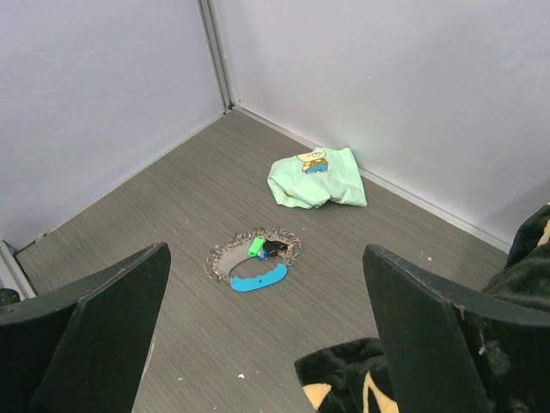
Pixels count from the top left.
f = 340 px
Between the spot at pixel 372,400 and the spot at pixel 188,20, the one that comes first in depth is the spot at pixel 372,400.
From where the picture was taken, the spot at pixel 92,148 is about 84.9 centimeters away.
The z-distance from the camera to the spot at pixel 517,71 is 49.9 centimeters.
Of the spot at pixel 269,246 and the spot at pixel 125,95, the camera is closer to the spot at pixel 269,246.
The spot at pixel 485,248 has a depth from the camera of 67.2 centimeters.
